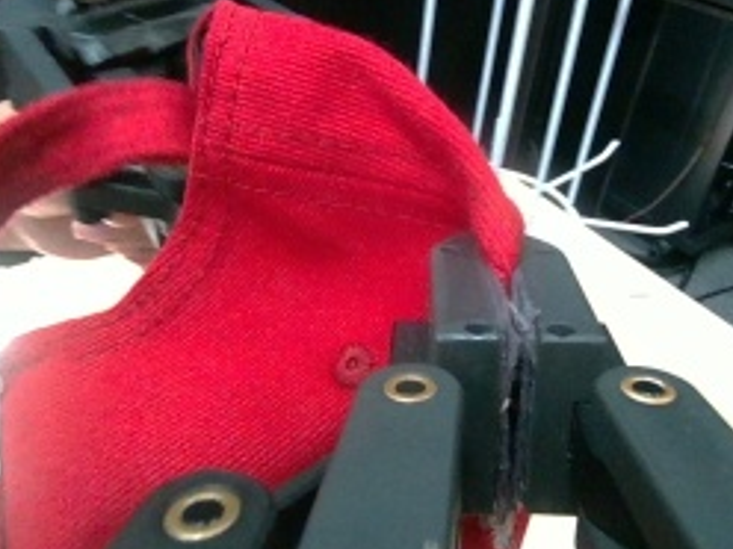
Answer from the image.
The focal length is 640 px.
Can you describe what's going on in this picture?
A dark gripper is pinching the edge of a red fabric item that looks like a cap, with stitching and a strap at the back. It is held over a pale surface, with white wire bars and dark objects in the background. Part of a hand seems to be visible at the left edge.
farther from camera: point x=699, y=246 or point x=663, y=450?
point x=699, y=246
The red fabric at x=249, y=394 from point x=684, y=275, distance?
~192.6 centimetres
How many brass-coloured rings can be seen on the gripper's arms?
Three brass-coloured rings.
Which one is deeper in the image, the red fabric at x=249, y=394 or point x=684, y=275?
point x=684, y=275
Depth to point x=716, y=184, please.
~175.8 centimetres
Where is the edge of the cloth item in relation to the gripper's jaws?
The edge of the cloth is pinched between the two jaws.
